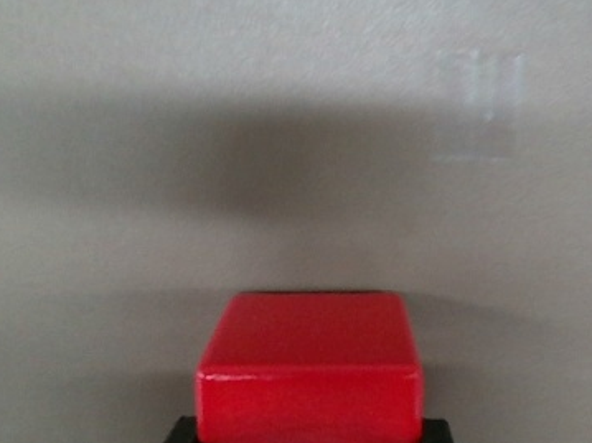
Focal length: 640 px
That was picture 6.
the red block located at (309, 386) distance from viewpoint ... 144 millimetres.
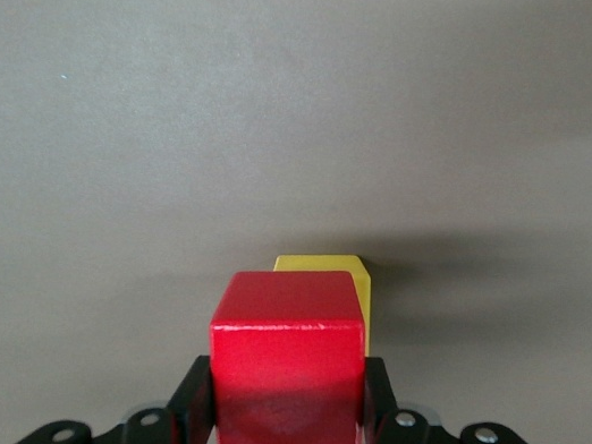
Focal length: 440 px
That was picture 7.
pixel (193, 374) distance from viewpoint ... 146 millimetres.
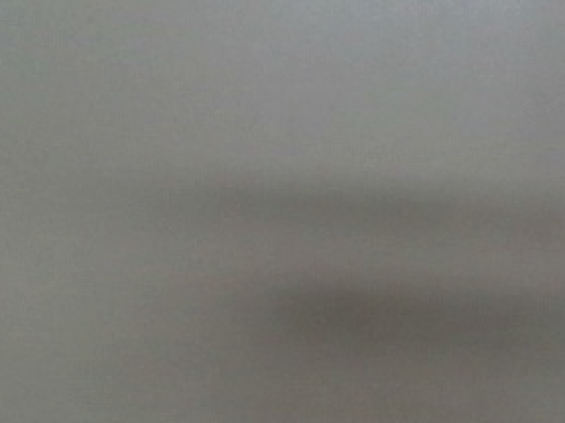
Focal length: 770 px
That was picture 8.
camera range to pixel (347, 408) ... 598 millimetres.
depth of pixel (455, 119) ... 533 millimetres.
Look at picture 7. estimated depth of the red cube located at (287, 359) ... 145 millimetres.
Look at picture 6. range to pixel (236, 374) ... 144 millimetres.
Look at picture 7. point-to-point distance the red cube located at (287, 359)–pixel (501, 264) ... 177 millimetres.
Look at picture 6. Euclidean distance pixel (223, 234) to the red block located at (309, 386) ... 58 millimetres.
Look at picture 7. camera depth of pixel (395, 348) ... 274 millimetres.
